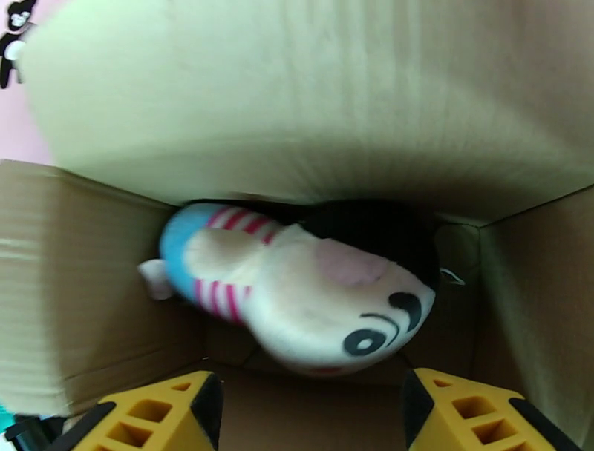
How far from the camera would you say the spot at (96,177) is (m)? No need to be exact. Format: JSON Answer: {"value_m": 0.13}
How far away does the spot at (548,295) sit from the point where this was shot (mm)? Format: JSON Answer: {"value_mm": 108}
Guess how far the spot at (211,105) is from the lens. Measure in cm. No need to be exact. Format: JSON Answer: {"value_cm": 8}
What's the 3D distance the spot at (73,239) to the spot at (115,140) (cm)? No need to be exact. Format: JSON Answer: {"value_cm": 6}
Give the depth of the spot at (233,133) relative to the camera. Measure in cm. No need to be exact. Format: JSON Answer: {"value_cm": 10}
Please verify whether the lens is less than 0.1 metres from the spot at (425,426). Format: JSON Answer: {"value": true}
